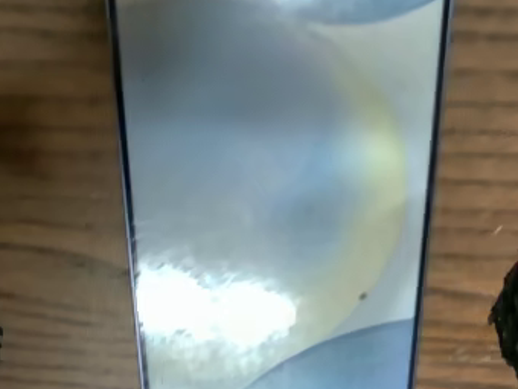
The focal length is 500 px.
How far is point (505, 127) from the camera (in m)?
0.128
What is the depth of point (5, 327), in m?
0.131
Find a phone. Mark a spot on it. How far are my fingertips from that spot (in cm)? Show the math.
Where the fingertips would meet: at (231, 299), depth ≈ 9.5 cm
Phone: at (281, 9), depth ≈ 11.3 cm
Ahead = object depth - fingertip depth = 11.3 - 9.5 = 1.8 cm
Right of the fingertips ≈ 1.1 cm
Down from the fingertips ≈ -6.0 cm
Distance = √(ahead² + right² + down²) = √(1.8² + 1.1² + (-6.0)²) = 6.4 cm
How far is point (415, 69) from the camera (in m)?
0.118
